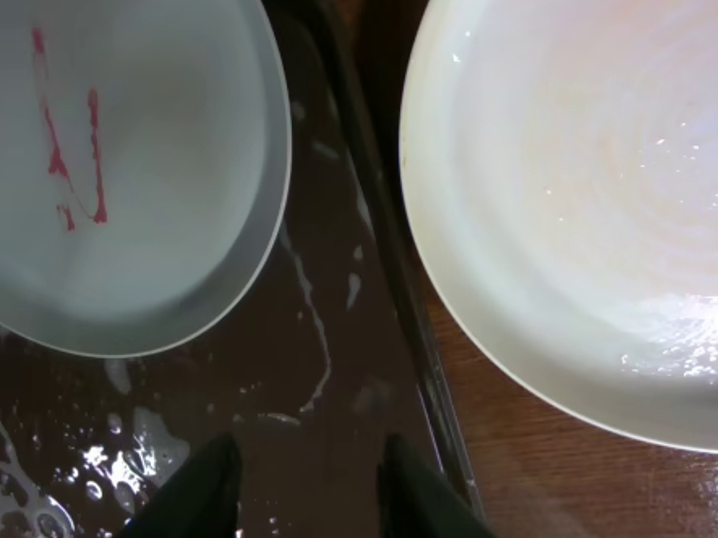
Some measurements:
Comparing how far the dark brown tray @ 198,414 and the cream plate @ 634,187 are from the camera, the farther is the dark brown tray.
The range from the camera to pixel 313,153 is 19.3 centimeters.
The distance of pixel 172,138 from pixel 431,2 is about 10.6 centimeters.
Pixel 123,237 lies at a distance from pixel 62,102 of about 5.9 centimeters.
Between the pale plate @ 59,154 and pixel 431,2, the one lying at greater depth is the pale plate @ 59,154.
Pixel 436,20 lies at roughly 15.4 centimeters from the camera.
